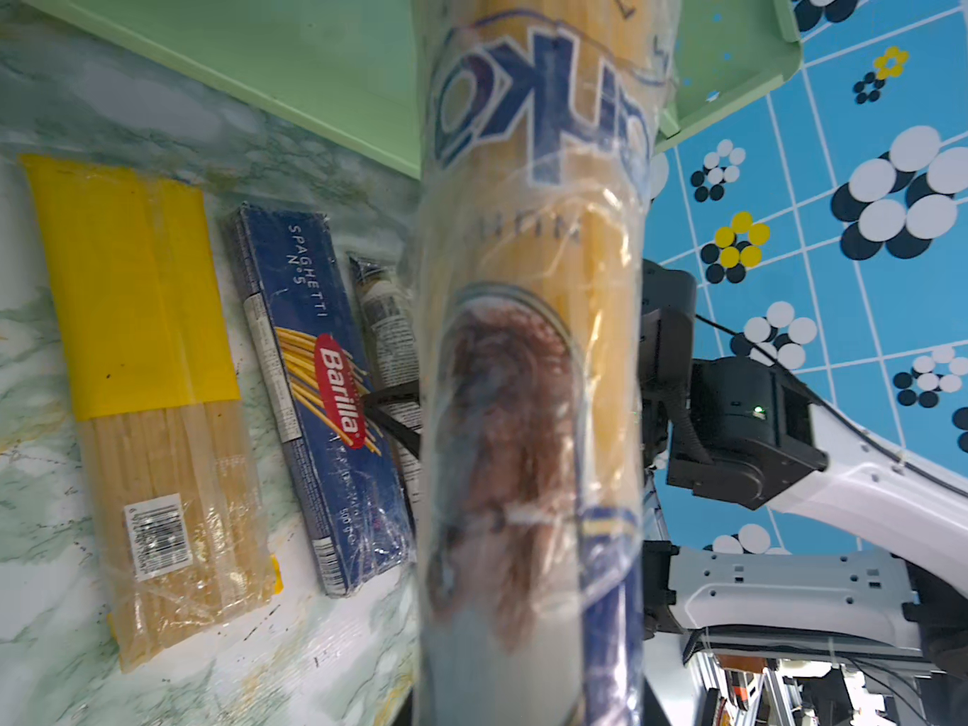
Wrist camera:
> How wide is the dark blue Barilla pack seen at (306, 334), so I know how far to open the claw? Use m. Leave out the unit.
0.077
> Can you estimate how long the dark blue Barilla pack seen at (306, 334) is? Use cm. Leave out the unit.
26.6
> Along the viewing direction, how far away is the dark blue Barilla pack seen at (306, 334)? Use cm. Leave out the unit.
35.1
